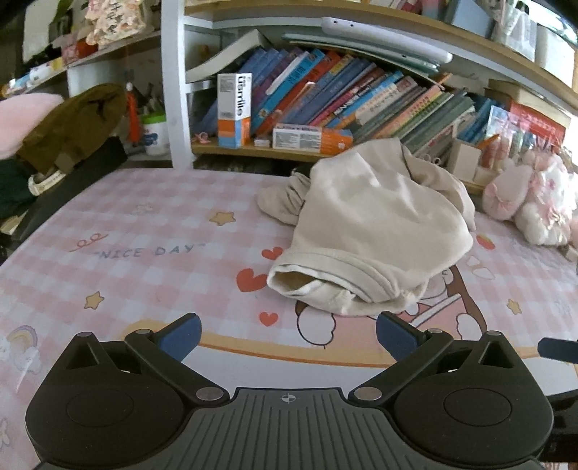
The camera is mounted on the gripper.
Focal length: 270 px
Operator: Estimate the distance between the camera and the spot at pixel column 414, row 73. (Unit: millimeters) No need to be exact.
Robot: 385 mm or so.
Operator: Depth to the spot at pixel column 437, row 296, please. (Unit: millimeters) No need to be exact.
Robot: About 260 mm.
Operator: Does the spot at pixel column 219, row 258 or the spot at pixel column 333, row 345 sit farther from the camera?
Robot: The spot at pixel column 219, row 258 is deeper.
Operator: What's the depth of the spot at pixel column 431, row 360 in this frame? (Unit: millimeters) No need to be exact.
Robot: About 71 mm from the camera.
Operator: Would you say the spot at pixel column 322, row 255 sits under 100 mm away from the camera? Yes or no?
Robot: no
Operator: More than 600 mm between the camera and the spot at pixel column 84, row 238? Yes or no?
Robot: no
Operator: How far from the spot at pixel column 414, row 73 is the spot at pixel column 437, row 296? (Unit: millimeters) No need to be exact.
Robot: ~404 mm
